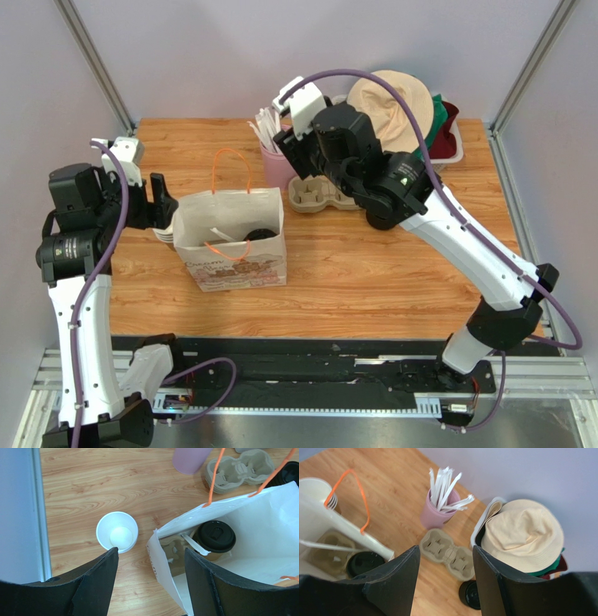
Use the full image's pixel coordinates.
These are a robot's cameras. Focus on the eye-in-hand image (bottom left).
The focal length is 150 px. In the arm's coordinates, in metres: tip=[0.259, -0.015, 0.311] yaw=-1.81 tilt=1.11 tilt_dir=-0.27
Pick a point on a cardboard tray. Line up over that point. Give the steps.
Cardboard tray: at (174, 547)
Spot straight below the gripper: (145, 563)
Error right in the picture ≈ 0.083 m
Error up in the picture ≈ 0.044 m
Picture right, in the arm's axes = (cos(yaw), sin(yaw)) = (cos(-1.81), sin(-1.81)) = (-0.237, -0.972)
Picture up, in the arm's axes = (-sin(yaw), cos(yaw)) = (0.972, -0.237)
Move = error right × picture right + error up × picture up = 0.083 × (-0.237, -0.972) + 0.044 × (0.972, -0.237) = (0.023, -0.091) m
New position = tip + move = (0.259, -0.015) + (0.023, -0.091) = (0.282, -0.106) m
Distance to move = √(0.023² + (-0.091)²) = 0.094 m
Lined up to begin with (within 0.02 m)? 0.094 ≥ 0.02, so no
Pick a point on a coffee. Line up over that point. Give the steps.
Coffee: at (214, 536)
Spot straight below the gripper: (145, 563)
Error right in the picture ≈ 0.158 m
Error up in the picture ≈ 0.059 m
Picture right, in the arm's axes = (cos(yaw), sin(yaw)) = (cos(-1.81), sin(-1.81)) = (-0.237, -0.972)
Picture up, in the arm's axes = (-sin(yaw), cos(yaw)) = (0.972, -0.237)
Move = error right × picture right + error up × picture up = 0.158 × (-0.237, -0.972) + 0.059 × (0.972, -0.237) = (0.020, -0.168) m
New position = tip + move = (0.259, -0.015) + (0.020, -0.168) = (0.279, -0.183) m
Distance to move = √(0.020² + (-0.168)²) = 0.169 m
Lined up to begin with (within 0.02 m)? 0.169 ≥ 0.02, so no
